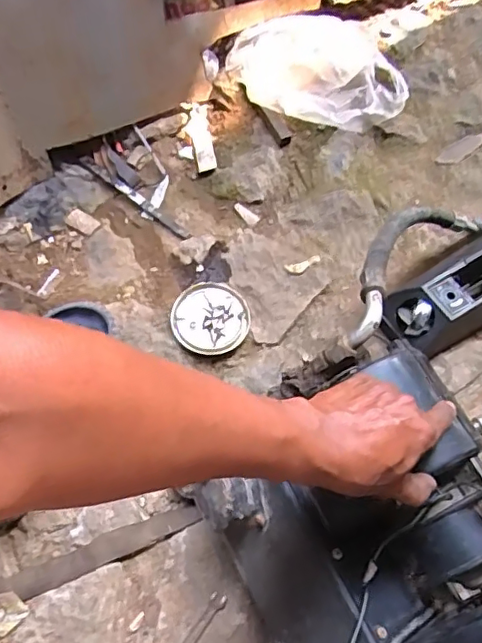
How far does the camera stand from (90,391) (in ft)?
0.830

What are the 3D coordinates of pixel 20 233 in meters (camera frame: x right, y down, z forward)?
(-0.324, -0.129, 0.850)

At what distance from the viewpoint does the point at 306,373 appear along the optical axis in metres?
0.551

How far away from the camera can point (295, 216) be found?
0.880 meters

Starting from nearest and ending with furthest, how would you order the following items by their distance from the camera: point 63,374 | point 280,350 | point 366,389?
point 63,374 → point 366,389 → point 280,350

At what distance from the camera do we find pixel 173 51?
0.887 metres

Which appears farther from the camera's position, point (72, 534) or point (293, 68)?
point (293, 68)

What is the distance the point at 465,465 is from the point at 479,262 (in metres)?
0.387

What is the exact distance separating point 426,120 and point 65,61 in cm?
55.5

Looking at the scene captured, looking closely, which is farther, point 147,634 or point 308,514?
point 147,634

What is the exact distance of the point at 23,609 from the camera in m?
0.633

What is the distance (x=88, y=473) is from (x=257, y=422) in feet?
0.368

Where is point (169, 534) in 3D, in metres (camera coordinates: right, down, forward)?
(-0.085, 0.254, 0.685)

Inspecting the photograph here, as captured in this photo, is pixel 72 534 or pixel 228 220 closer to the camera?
pixel 72 534

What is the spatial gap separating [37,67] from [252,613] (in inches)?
29.34

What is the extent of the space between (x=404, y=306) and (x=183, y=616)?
1.533 ft

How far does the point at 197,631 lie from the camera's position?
0.635 metres

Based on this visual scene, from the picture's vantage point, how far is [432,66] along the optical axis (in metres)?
1.000

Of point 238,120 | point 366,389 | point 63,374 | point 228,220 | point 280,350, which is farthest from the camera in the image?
point 238,120

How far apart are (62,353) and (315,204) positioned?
0.673 meters

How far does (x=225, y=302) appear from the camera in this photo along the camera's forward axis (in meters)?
0.798

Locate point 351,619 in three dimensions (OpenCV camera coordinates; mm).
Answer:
(93, 252, 489)

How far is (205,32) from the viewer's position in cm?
90.2
